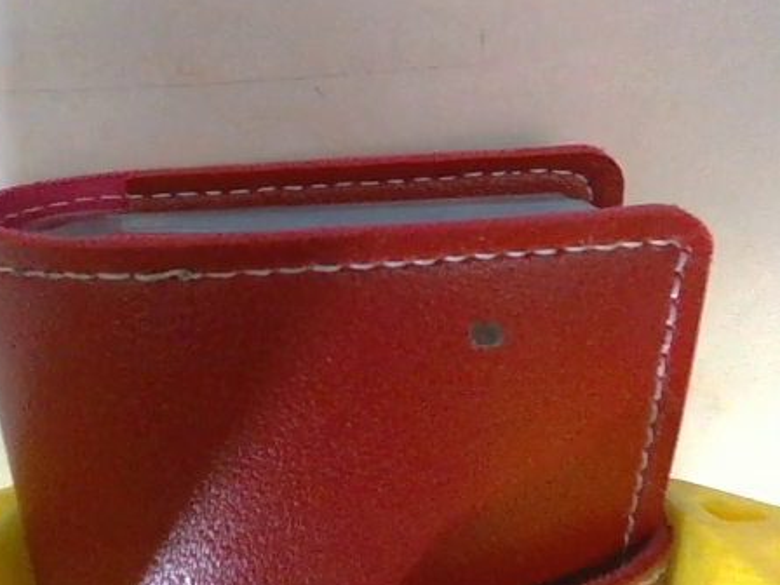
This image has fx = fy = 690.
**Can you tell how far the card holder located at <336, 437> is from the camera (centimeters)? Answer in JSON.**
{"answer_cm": 6.4}

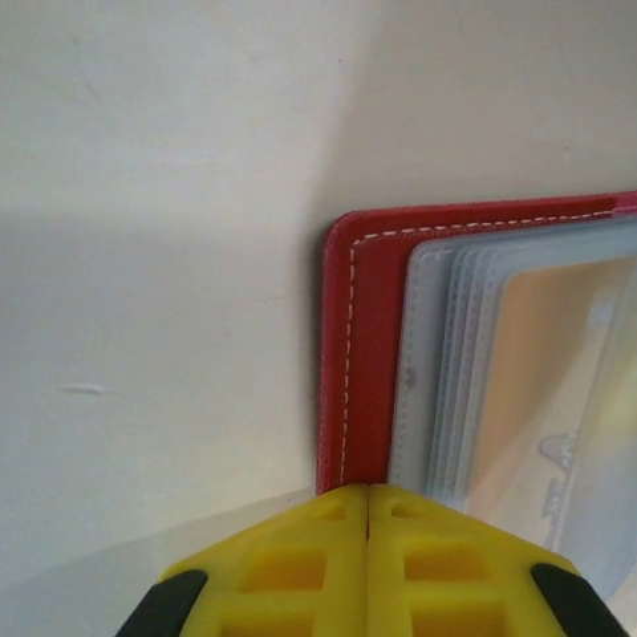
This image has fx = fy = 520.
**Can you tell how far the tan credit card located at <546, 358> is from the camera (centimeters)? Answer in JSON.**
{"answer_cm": 9.5}

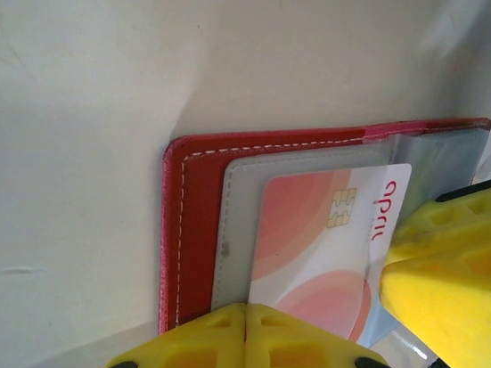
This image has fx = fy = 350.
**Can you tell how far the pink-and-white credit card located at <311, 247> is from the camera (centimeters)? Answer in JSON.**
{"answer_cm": 10.0}

